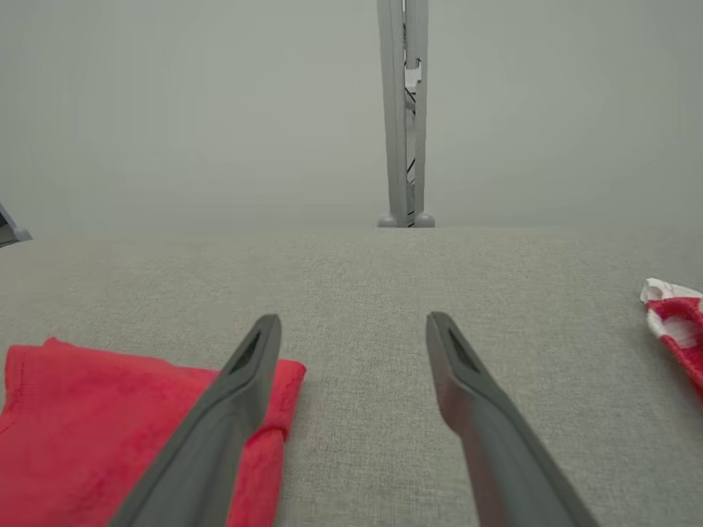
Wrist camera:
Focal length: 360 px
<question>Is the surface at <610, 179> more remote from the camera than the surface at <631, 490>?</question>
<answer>yes</answer>
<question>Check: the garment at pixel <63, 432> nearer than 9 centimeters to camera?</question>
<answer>no</answer>
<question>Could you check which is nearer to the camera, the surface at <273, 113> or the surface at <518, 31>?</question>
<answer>surface at <518, 31></answer>
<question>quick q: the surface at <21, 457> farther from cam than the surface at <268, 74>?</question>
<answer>no</answer>
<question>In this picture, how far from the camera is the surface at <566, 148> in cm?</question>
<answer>60.1</answer>
